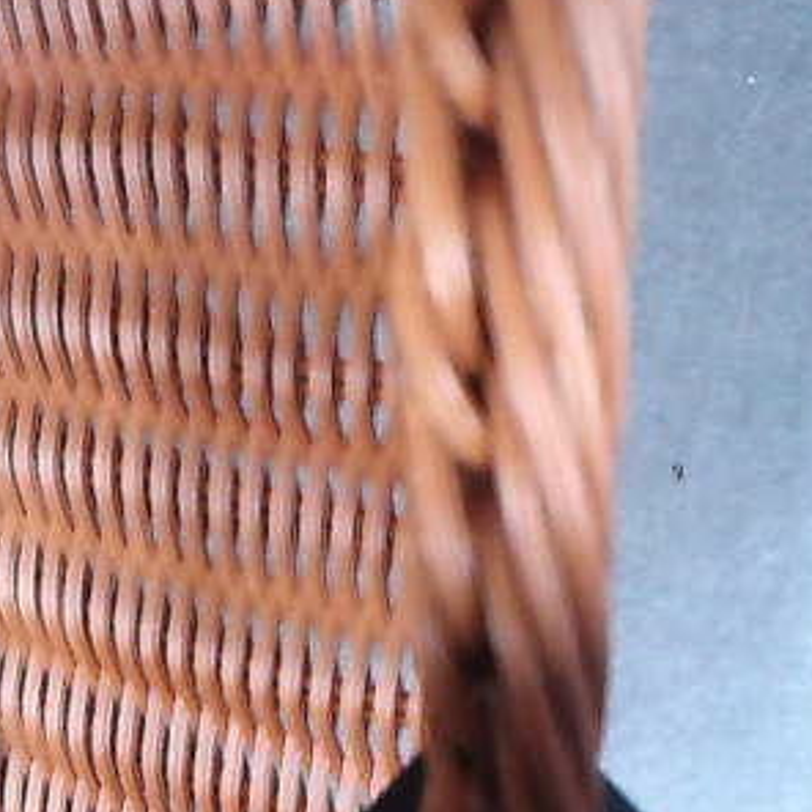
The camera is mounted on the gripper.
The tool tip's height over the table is 0.222 m.
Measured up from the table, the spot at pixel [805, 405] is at 0.000 m.
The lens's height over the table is 0.355 m.
